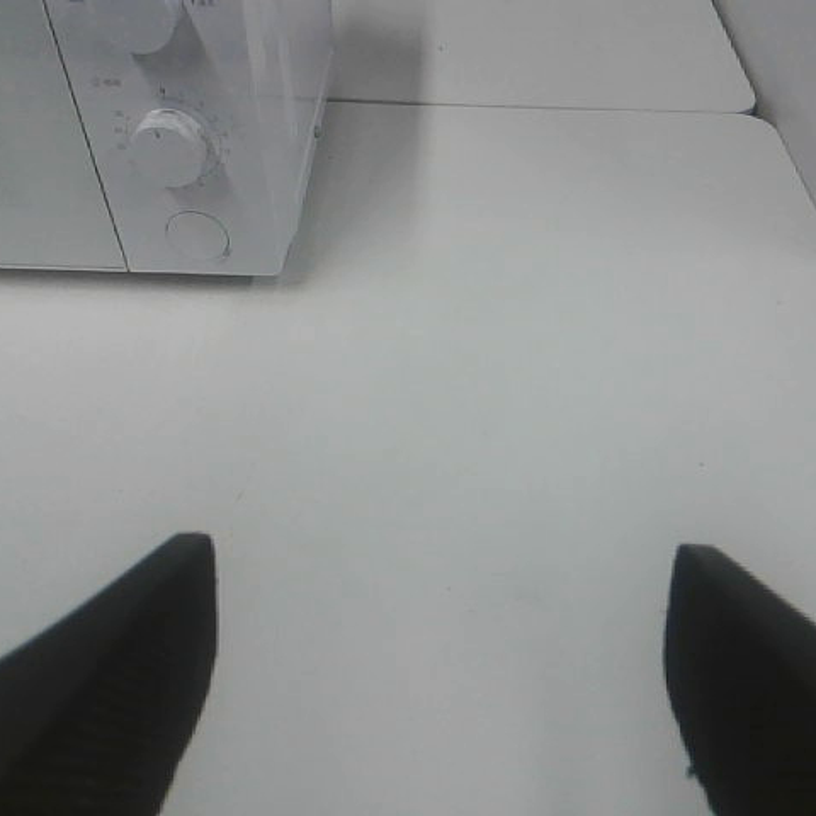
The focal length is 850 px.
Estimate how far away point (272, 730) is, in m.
0.33
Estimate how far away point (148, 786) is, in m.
0.09
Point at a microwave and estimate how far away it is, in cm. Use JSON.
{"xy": [89, 135], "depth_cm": 42.8}
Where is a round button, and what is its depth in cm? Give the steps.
Position in the image: (196, 233)
Endpoints: (167, 236), (228, 236)
Apparent size = 228 - 167 = 61 px
Real size ~ 3.4 cm
Distance from the camera = focal length * real size / apparent size = 850 * 3.4 / 61 = 47.4 cm
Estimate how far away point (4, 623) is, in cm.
35.6
